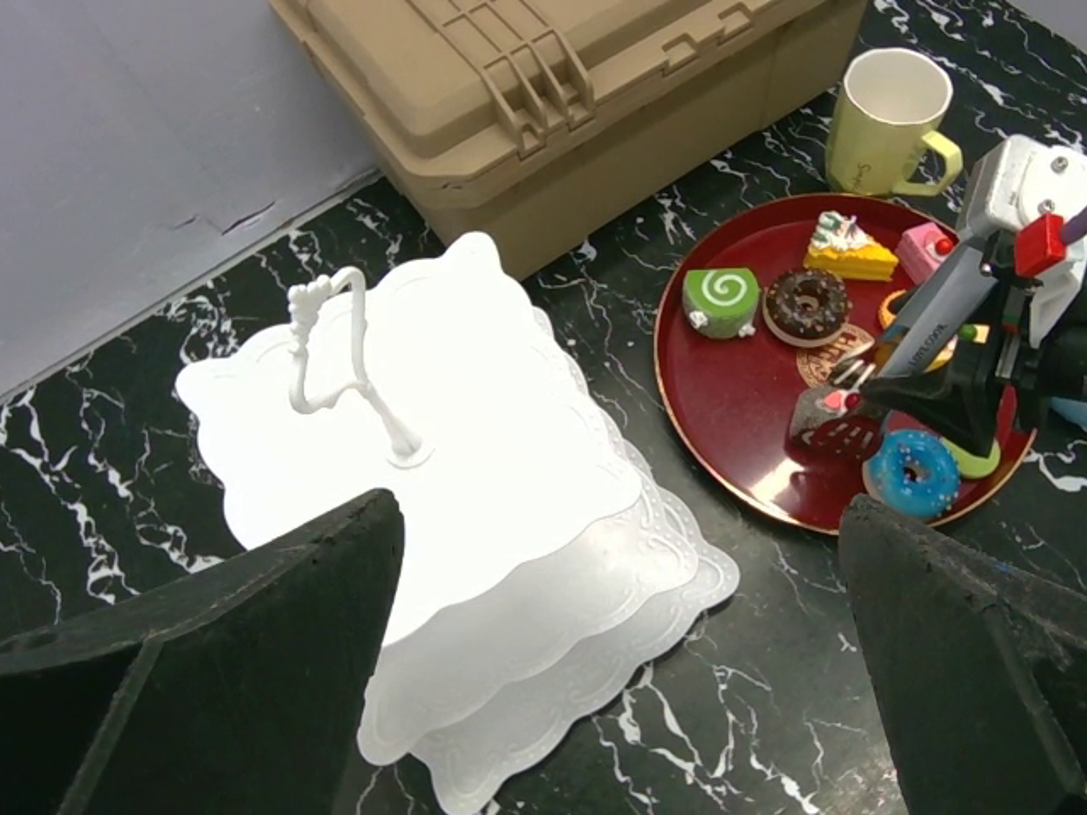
If you removed whichever of the green roll or the pink cake seen at x=924, y=247 is further right in the image, which would remain? -> The green roll
Poking the pink cake seen at x=924, y=247 so it drifts toward the green roll: right or left side, as the camera sees it? -> Right
